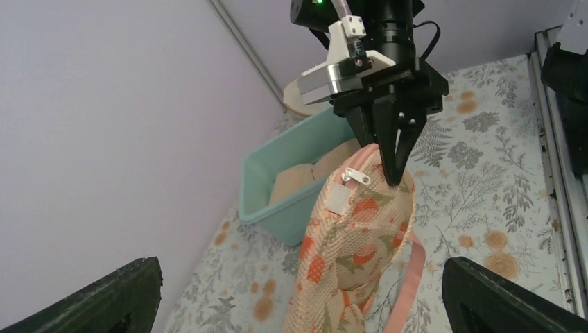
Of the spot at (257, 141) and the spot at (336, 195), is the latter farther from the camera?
no
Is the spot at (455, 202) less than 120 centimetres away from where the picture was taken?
yes
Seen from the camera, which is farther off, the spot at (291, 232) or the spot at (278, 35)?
the spot at (278, 35)
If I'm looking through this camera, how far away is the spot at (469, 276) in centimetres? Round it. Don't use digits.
eight centimetres
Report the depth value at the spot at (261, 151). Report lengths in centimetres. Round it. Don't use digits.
sixty-nine centimetres
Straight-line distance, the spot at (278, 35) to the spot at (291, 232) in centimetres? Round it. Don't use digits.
sixty-one centimetres
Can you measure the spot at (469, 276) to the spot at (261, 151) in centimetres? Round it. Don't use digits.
sixty-two centimetres
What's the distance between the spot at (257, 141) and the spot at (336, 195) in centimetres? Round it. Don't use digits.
seventy-six centimetres
